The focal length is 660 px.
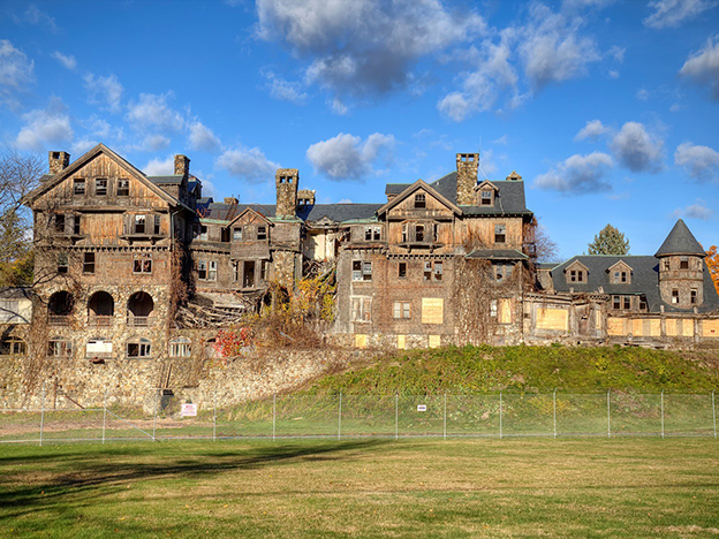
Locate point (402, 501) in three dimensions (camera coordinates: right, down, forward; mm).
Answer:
(1075, 5773, 16493)

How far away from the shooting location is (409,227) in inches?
2025

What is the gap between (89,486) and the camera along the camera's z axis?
60.6ft

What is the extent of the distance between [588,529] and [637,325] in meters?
43.8

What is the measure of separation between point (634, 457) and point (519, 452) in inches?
167

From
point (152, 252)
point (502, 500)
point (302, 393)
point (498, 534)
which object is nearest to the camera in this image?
point (498, 534)

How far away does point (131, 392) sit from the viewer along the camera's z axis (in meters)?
47.5

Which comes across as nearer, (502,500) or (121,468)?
(502,500)

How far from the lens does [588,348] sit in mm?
46514

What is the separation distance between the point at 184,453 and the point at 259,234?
98.0ft

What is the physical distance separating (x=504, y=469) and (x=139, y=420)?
27.1 metres

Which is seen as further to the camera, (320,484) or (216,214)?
(216,214)

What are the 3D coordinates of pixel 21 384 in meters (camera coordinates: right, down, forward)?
(-24.27, 8.23, 47.80)

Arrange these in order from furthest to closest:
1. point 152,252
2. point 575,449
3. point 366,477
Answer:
1. point 152,252
2. point 575,449
3. point 366,477

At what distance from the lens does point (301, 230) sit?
54.7 m

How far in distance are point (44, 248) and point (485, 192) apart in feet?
112

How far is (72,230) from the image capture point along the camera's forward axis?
5043 centimetres

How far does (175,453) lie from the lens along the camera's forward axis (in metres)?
25.9

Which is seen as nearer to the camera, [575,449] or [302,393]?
[575,449]

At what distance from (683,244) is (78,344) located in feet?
159

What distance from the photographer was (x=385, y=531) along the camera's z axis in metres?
13.8

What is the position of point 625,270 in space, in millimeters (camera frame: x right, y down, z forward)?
(22780, 48, 56749)

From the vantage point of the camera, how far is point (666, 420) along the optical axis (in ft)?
117
